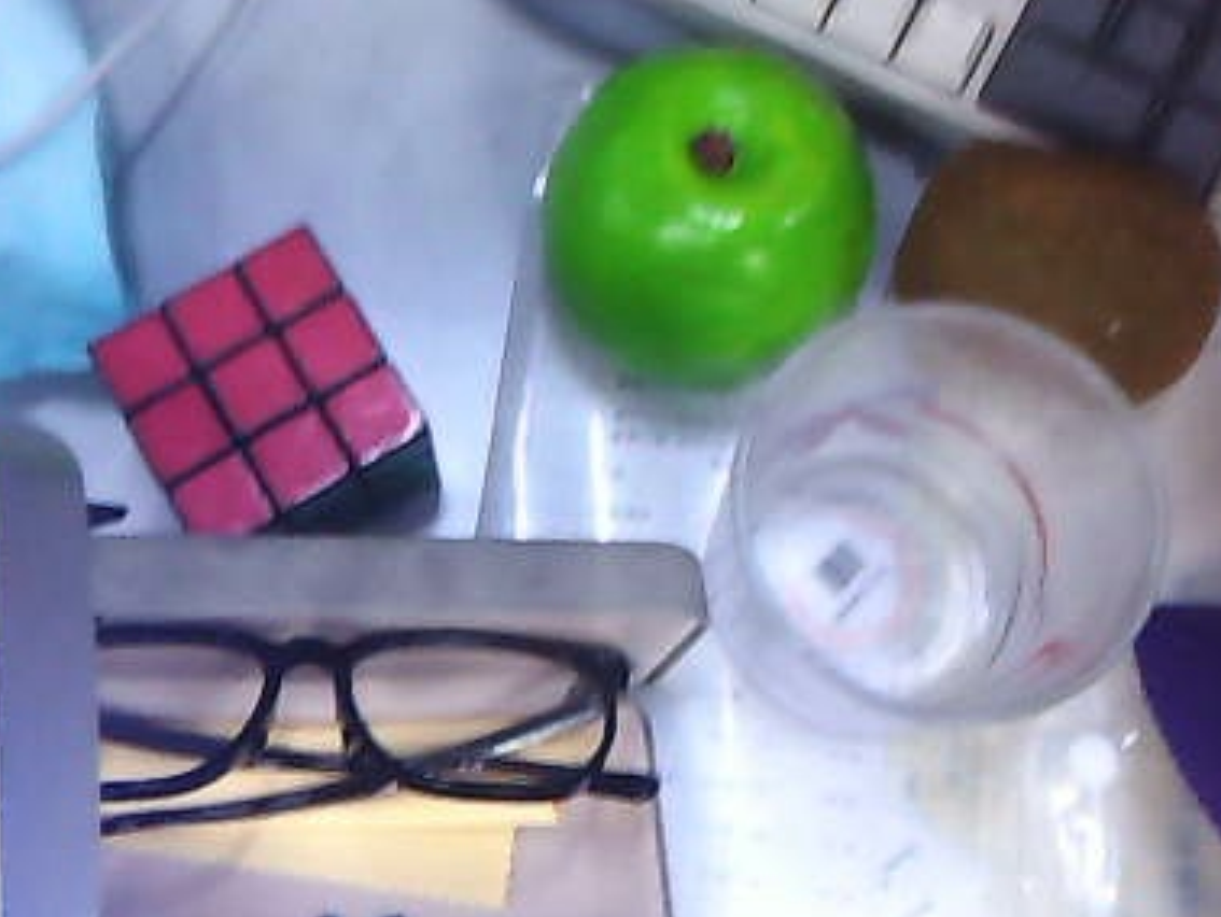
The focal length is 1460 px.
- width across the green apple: 7.7 centimeters
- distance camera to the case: 34.0 centimeters
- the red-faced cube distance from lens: 32.4 centimeters
